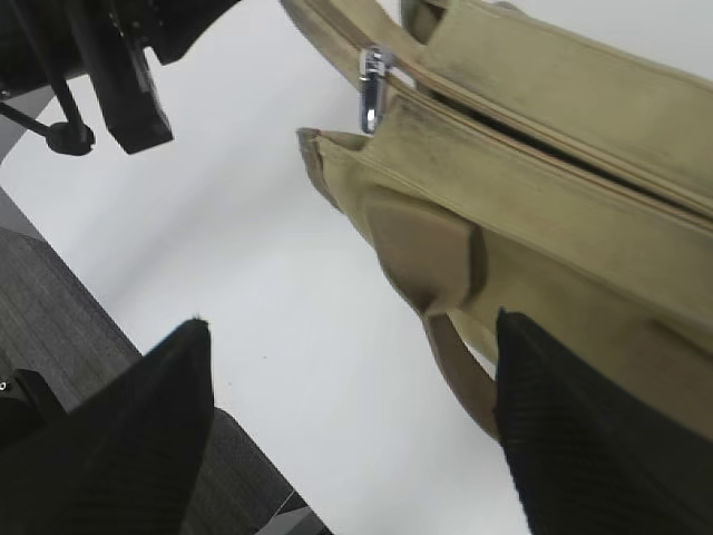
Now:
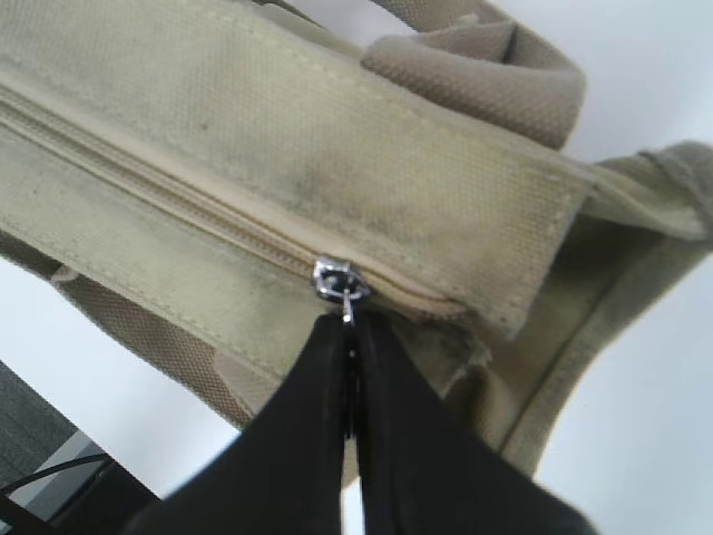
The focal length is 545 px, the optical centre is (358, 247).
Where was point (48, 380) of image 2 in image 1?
[293, 441]
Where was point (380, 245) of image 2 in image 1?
out of view
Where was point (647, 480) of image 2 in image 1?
out of view
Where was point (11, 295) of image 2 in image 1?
[273, 362]
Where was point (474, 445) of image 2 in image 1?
on the gripper
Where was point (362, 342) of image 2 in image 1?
on the gripper
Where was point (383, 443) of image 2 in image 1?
on the gripper
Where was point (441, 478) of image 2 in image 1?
on the gripper
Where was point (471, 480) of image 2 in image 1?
on the gripper
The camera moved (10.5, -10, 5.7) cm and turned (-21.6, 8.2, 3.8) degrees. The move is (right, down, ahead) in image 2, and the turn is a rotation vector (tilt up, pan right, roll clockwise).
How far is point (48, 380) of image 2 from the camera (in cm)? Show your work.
Match in image 1: (293, 441)
Lens distortion: small
With the camera's turn undone = (293, 441) rotated by (21.6, -8.2, -3.8) degrees = (224, 236)
Parallax in x = 224 − 48 = 176 px
Pixels from centre = 224 − 358 = -134 px
Depth = (focal length × move right − pixels from centre × move ahead) ÷ parallax = (545 × 10.5 − (-134) × 5.7) ÷ 176 = (5722.5 − (-763.8)) ÷ 176 = 6486.3 ÷ 176 = 36.9 cm
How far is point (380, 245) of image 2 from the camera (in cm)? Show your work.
Match in image 1: out of view, so can't triangulate
Estimated depth ≈ 11.0 cm
